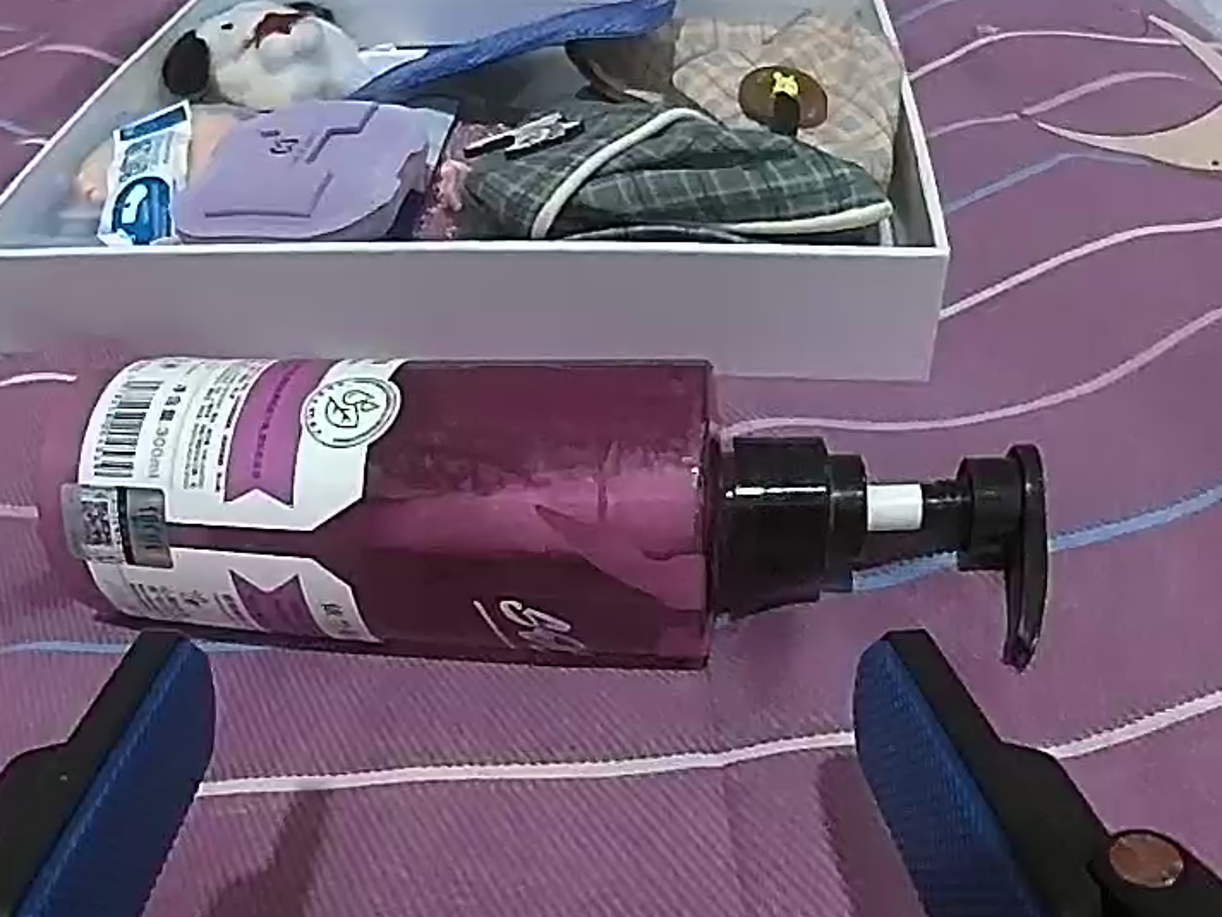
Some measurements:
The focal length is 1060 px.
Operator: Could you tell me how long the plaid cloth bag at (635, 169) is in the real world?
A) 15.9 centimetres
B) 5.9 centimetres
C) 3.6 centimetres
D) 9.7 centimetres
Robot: D
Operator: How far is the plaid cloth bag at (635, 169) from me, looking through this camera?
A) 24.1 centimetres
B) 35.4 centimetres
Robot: A
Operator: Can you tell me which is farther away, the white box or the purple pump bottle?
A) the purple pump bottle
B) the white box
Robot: B
